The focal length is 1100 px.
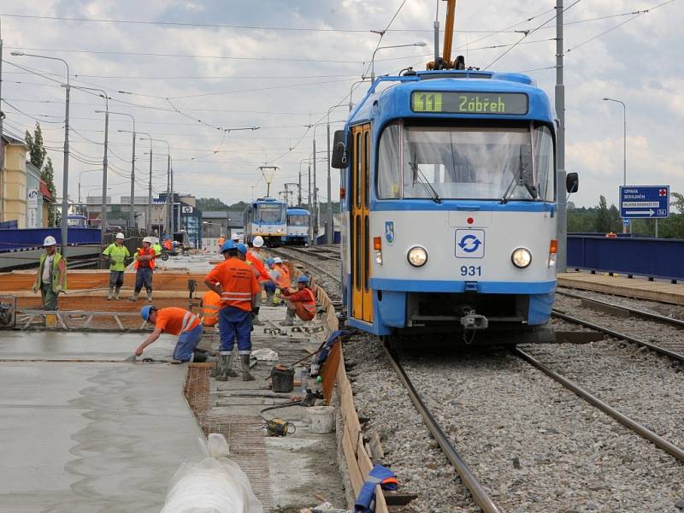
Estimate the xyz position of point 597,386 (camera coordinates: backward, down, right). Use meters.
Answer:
(-11.73, 1.38, 2.72)

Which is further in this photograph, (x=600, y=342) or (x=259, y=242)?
(x=259, y=242)

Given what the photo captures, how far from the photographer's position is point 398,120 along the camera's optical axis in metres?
12.6

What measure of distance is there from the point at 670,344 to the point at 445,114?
5.42m

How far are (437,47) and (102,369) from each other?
74.2 ft

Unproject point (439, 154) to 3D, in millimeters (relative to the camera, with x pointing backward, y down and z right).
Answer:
(-12578, -1167, 1118)

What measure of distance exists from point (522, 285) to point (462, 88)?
2.36m

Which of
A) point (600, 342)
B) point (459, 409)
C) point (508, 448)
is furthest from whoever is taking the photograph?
point (600, 342)

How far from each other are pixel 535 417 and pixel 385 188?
394 cm

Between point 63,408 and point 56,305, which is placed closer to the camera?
point 63,408

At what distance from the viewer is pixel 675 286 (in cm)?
2542

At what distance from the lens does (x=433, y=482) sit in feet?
24.7

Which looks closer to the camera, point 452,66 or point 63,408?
point 63,408

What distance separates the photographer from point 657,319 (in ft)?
61.9

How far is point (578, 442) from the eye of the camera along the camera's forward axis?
343 inches

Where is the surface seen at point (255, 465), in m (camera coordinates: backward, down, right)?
(-9.53, 1.81, -0.75)

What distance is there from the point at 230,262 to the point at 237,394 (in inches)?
78.9

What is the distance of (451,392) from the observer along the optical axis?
11297mm

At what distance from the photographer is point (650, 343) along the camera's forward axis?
15.4 metres

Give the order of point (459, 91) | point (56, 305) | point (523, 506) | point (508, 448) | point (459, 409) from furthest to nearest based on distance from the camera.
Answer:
point (56, 305)
point (459, 91)
point (459, 409)
point (508, 448)
point (523, 506)

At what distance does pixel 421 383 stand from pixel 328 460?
2.16m

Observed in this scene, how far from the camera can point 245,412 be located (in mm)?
12266

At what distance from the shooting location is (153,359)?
16.3m
